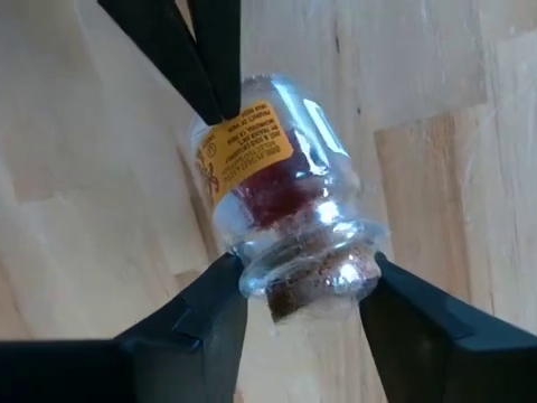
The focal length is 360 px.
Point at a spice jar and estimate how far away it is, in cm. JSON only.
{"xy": [278, 179], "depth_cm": 8.5}
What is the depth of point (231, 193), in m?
0.089
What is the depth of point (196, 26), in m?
0.078
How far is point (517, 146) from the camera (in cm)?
13.7
